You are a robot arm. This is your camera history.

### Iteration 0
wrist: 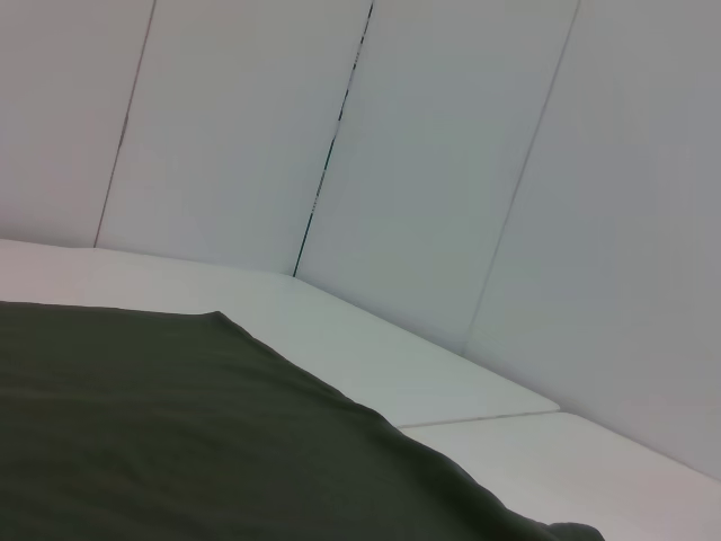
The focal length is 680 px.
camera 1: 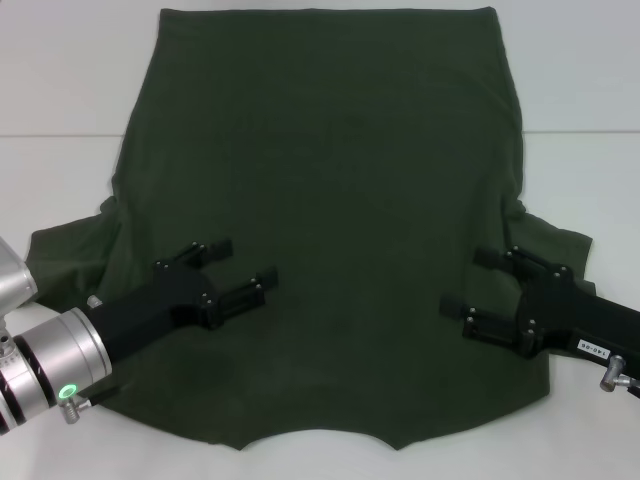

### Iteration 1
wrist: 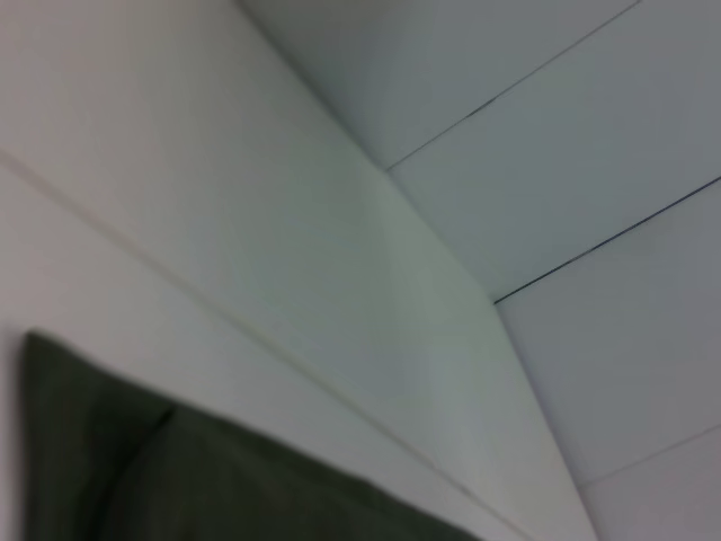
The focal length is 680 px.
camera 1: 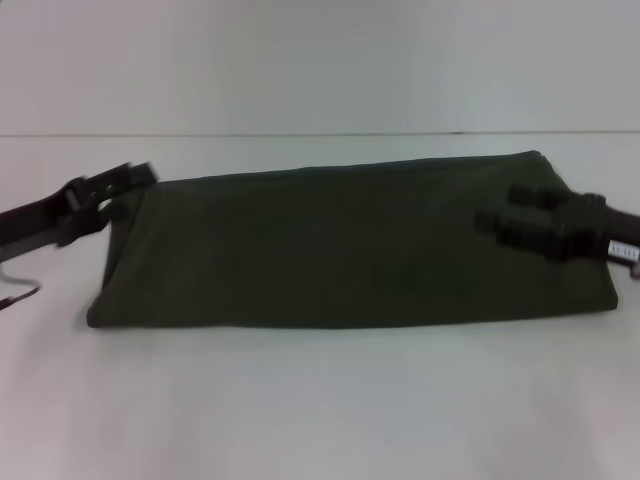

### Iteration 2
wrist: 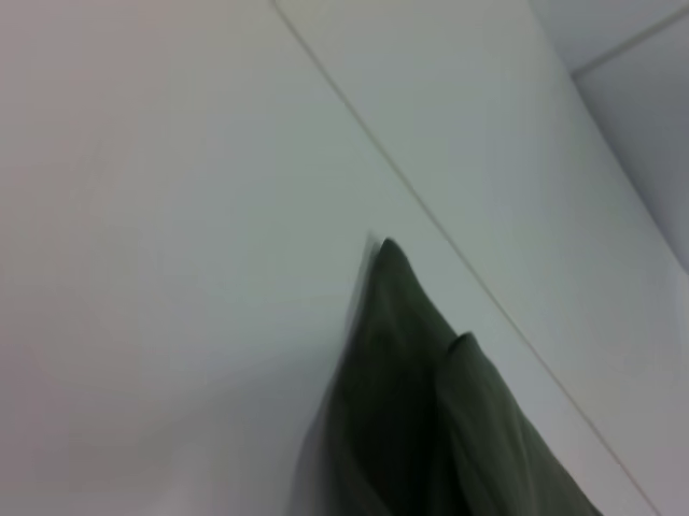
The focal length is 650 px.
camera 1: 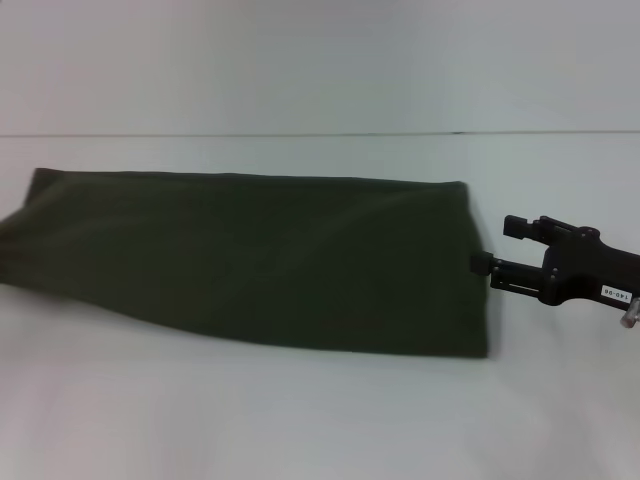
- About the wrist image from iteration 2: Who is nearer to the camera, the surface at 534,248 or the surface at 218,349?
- the surface at 218,349
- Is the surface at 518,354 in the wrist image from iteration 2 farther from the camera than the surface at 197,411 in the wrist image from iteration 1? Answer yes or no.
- yes
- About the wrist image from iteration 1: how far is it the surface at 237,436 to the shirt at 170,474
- 6.9 cm
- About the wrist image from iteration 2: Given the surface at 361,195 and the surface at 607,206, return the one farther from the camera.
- the surface at 607,206
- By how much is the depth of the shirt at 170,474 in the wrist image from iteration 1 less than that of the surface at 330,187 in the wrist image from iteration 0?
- 91.5 cm
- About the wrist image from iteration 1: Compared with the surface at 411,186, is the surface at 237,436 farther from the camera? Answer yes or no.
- no
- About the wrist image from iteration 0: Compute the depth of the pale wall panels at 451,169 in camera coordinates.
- 102.1 cm
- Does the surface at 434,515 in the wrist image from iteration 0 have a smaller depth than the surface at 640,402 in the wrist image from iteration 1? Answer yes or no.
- yes
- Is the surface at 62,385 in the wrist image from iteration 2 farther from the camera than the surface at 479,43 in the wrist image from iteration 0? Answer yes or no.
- no
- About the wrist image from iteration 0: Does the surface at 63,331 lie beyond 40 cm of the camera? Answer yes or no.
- yes
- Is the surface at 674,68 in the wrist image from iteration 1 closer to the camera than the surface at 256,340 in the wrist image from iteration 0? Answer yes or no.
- no
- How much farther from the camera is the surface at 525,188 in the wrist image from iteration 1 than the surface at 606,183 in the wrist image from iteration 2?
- 25.8 cm
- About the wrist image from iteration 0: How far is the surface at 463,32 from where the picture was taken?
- 102.5 cm
